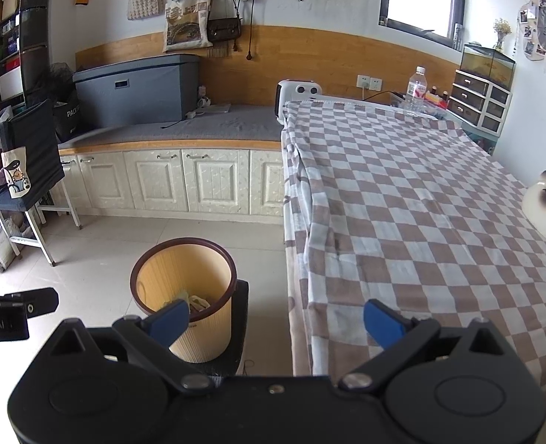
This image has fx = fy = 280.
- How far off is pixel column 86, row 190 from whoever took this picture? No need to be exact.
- 5 ft
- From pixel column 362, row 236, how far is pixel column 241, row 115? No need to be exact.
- 4 ft
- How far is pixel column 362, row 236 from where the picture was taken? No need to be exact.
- 1 ft
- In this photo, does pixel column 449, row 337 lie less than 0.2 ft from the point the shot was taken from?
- no
